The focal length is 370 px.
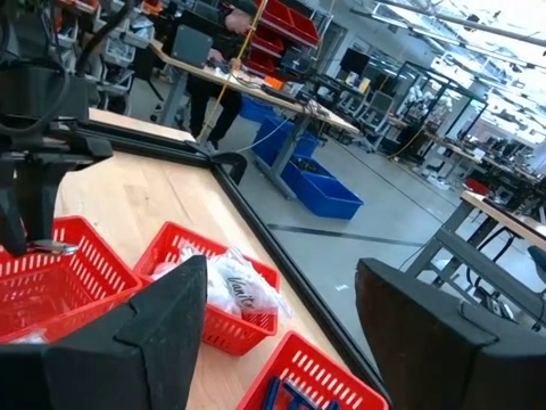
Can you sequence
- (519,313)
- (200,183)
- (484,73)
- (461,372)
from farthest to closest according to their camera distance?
(484,73), (519,313), (200,183), (461,372)

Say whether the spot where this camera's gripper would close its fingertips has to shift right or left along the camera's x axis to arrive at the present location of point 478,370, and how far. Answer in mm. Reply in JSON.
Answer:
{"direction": "right", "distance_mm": 30}

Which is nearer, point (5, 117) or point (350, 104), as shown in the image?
point (5, 117)

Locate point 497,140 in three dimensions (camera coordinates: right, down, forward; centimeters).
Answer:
(289.5, -83.2, 497.6)

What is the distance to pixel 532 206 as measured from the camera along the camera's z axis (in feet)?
8.668

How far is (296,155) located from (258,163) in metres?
0.366

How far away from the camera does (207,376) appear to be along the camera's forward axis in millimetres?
346

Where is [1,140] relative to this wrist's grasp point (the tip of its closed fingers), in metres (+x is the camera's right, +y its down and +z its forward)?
(-0.193, -0.064, 0.133)

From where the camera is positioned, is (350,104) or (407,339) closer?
(407,339)

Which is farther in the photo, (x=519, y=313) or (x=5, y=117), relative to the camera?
(x=519, y=313)

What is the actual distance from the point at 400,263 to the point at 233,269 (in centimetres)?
291.3

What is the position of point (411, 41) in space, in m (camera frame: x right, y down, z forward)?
(1.879, -2.234, 5.174)

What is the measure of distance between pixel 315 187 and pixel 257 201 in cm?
60.5

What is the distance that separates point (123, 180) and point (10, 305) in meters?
0.293

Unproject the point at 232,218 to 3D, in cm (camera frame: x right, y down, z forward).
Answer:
(-7.1, 2.3, 63.7)

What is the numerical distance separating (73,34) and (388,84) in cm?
428.8

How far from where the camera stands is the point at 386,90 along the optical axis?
5184mm

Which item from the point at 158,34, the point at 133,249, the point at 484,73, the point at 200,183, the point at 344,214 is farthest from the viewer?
the point at 484,73

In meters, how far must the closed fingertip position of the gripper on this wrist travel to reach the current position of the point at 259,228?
0.522

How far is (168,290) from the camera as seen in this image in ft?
0.257

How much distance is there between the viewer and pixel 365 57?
197.62 inches

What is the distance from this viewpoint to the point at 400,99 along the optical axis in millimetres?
5221

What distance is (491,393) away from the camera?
5.7 centimetres

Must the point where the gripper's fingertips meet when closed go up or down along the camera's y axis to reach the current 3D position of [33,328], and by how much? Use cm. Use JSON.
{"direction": "down", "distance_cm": 6.6}

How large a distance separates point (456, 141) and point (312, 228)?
336.4 centimetres

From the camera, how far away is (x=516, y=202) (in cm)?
254.2

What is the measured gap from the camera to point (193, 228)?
0.550 m
